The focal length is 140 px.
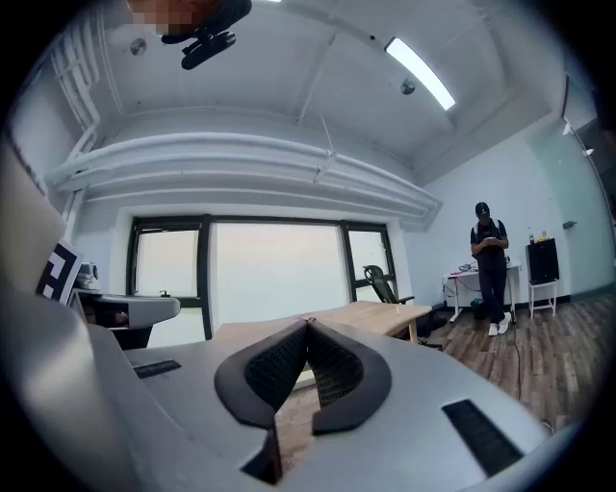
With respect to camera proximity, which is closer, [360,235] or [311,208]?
[311,208]

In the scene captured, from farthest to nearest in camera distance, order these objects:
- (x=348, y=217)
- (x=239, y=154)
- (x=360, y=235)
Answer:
(x=360, y=235)
(x=348, y=217)
(x=239, y=154)

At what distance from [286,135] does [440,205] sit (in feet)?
9.615

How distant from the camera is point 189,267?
119.7cm

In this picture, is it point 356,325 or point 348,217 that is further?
point 348,217

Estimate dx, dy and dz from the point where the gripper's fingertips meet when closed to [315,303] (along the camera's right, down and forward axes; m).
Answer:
(0.096, 0.640, 1.528)

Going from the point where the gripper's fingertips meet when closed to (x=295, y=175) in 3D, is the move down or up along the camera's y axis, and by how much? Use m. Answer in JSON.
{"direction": "up", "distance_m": 0.693}

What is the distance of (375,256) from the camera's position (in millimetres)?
2156

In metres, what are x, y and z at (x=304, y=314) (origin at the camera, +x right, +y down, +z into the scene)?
(-0.026, 0.615, 1.191)

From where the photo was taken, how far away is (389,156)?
8.203 feet

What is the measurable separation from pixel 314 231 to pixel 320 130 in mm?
1557

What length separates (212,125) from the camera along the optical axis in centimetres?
122.7

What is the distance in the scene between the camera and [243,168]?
1.070m

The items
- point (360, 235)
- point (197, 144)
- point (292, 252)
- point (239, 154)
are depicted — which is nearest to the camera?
point (197, 144)

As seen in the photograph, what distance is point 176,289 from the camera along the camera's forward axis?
3.619ft

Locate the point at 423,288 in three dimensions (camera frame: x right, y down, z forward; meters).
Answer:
(1.991, 0.760, 2.035)

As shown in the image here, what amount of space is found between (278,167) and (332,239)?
1.155 m

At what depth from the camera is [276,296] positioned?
58.71 inches

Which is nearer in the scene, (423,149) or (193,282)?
(193,282)

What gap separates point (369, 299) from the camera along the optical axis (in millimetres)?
1896

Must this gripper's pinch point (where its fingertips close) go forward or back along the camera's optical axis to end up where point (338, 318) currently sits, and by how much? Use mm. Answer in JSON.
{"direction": "forward", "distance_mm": 865}

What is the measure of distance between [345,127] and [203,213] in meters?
2.412

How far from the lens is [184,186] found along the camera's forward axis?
1.052m

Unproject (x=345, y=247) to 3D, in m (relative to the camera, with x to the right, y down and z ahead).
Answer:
(0.495, 0.039, 1.878)

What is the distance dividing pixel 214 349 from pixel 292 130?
223.6 cm

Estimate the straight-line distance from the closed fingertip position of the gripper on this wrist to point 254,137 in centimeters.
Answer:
116.2

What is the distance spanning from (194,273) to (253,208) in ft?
2.889
